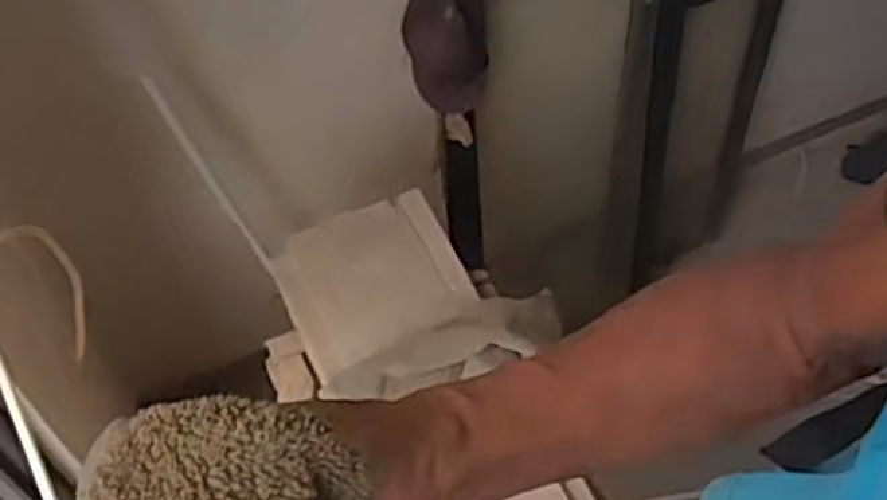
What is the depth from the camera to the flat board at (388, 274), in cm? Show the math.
Opposite edges: (290, 319), (446, 236)
Real span across the view ≈ 27.3 cm
Span in pixels = sqrt((446 - 290)^2 + (319 - 236)^2) = 177 px
Focal length ≈ 950 px
Depth = focal length * real span / span in pixels = 950 * 27.3 / 177 = 146.5 cm
